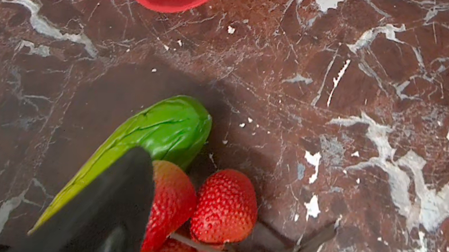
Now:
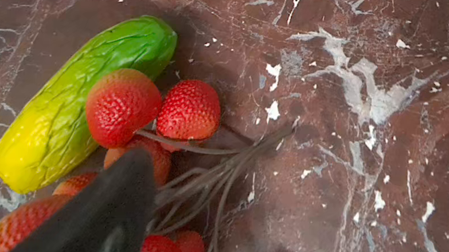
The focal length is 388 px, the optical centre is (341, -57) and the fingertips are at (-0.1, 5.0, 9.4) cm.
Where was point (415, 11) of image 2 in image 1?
out of view
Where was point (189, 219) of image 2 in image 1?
out of view
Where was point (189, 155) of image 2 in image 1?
out of view
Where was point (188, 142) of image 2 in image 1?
[224, 245]
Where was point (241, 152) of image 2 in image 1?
out of view
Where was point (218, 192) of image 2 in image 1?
out of view
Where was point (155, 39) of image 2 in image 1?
[189, 125]
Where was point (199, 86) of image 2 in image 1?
[235, 180]
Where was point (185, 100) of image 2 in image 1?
[221, 199]
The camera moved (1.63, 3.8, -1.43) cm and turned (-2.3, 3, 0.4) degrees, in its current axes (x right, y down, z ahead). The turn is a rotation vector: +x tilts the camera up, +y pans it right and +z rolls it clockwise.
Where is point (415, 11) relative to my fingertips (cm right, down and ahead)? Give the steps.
Match in image 1: out of view, so can't triangulate
Depth: about 27.0 cm
Right of the camera: about 5.2 cm
Down from the camera: about 4.4 cm
Offset = (right, down, depth) - fingertips = (5.2, 4.4, 27.0) - (-0.1, 5.0, 9.4) = (5.3, -0.6, 17.6) cm
Would the fingertips close on that exact spot? no
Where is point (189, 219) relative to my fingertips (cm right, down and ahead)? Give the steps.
Match in image 1: out of view, so can't triangulate
Depth: about 21.9 cm
Right of the camera: about -8.6 cm
Down from the camera: about 14.6 cm
Offset = (right, down, depth) - fingertips = (-8.6, 14.6, 21.9) - (-0.1, 5.0, 9.4) = (-8.5, 9.6, 12.5) cm
Would the fingertips close on that exact spot? no
